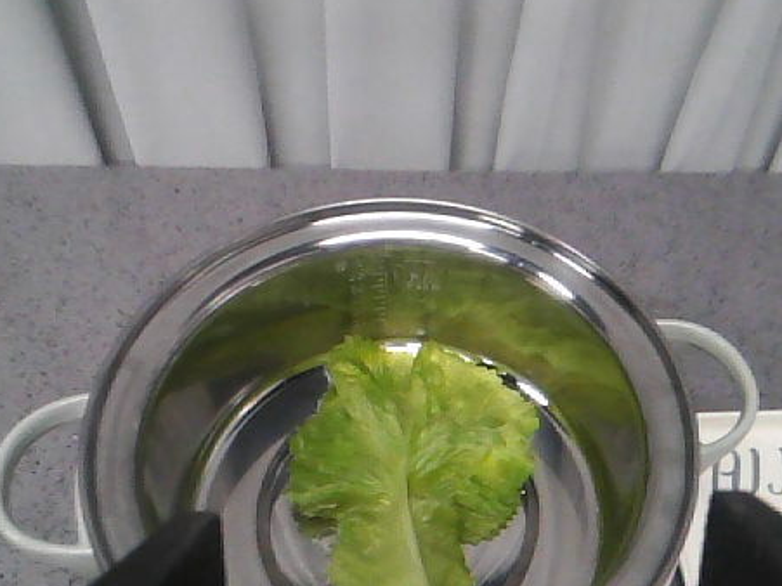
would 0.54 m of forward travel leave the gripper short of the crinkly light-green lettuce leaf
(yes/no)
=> no
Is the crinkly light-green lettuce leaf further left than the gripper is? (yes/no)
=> yes
